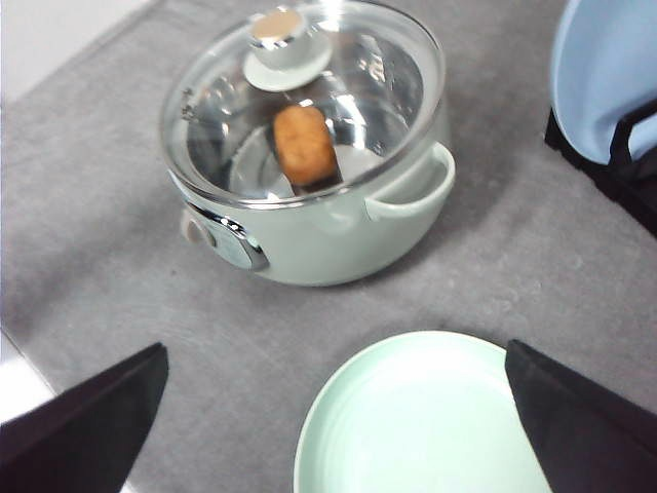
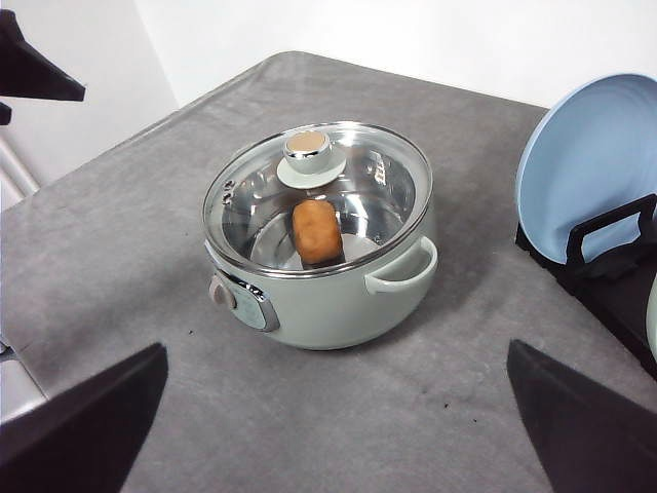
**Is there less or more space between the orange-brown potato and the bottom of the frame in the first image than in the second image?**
more

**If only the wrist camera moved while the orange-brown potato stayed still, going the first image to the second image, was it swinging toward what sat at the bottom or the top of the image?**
the top

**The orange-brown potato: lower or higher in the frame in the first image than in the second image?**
higher

